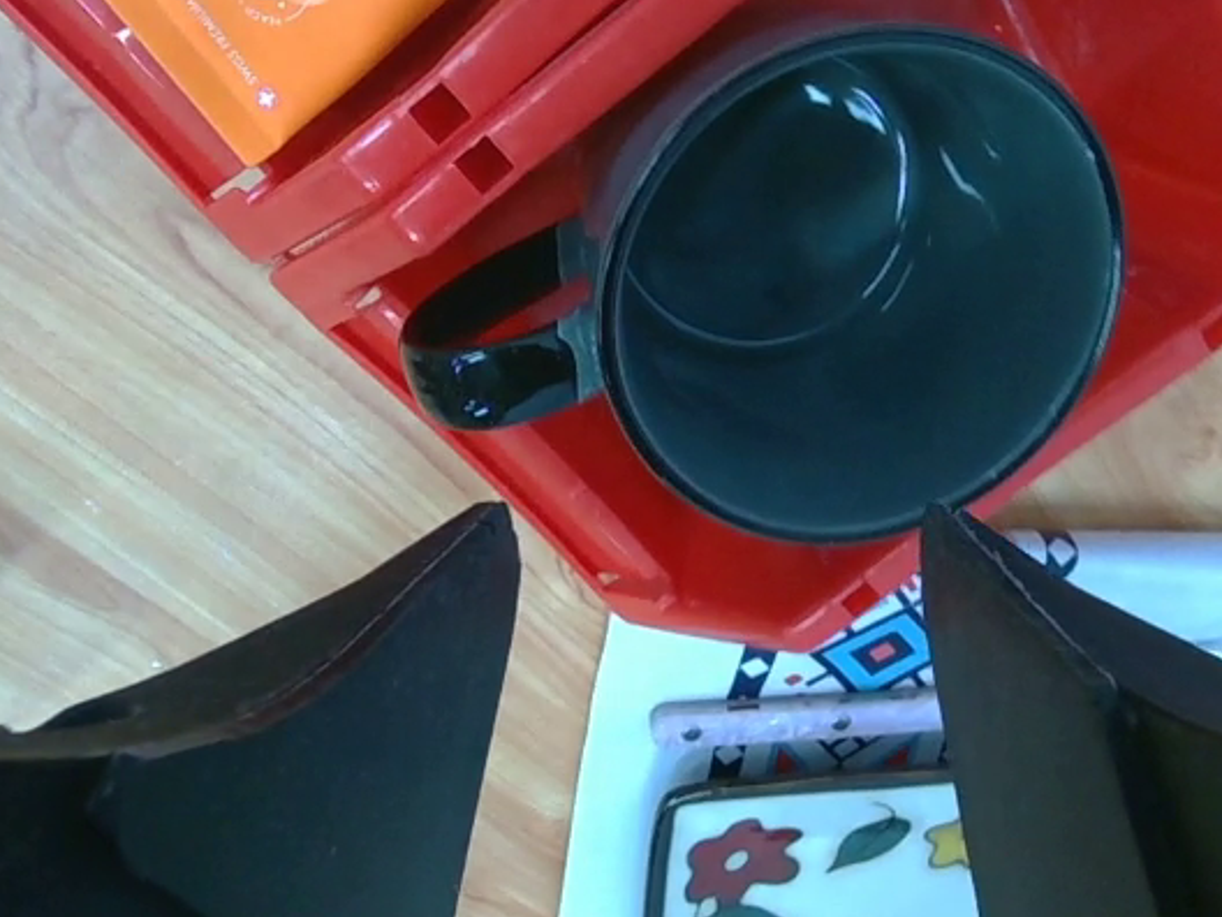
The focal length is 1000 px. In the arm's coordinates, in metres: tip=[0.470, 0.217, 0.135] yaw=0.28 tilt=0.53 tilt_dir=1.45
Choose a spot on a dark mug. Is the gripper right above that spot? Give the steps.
Dark mug: at (859, 272)
Where the gripper would land: (659, 467)
Offset right in the picture ≈ 0.061 m
Offset up in the picture ≈ 0.012 m
Picture right, in the arm's axes = (cos(yaw), sin(yaw)) = (cos(0.28), sin(0.28)) = (0.961, 0.276)
Picture up, in the arm's axes = (-sin(yaw), cos(yaw)) = (-0.276, 0.961)
Move = offset right * picture right + offset up * picture up = 0.061 * (0.961, 0.276) + 0.012 * (-0.276, 0.961) = (0.055, 0.028) m
Target = tip + move = (0.470, 0.217) + (0.055, 0.028) = (0.525, 0.245) m
Length of the move = sqrt(0.055^2 + 0.028^2) = 0.062 m
Lined up (within 0.02 m)? 0.062 >= 0.02, so no
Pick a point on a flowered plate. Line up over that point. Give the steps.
Flowered plate: at (815, 878)
Where the gripper would land: (659, 467)
Offset right in the picture ≈ 0.057 m
Offset up in the picture ≈ -0.195 m
Picture right, in the arm's axes = (cos(yaw), sin(yaw)) = (cos(0.28), sin(0.28)) = (0.961, 0.276)
Picture up, in the arm's axes = (-sin(yaw), cos(yaw)) = (-0.276, 0.961)
Move = offset right * picture right + offset up * picture up = 0.057 * (0.961, 0.276) + (-0.195) * (-0.276, 0.961) = (0.109, -0.172) m
Target = tip + move = (0.470, 0.217) + (0.109, -0.172) = (0.579, 0.045) m
Length of the move = sqrt(0.109^2 + (-0.172)^2) = 0.204 m
Already lined up (within 0.02 m)? 0.204 >= 0.02, so no
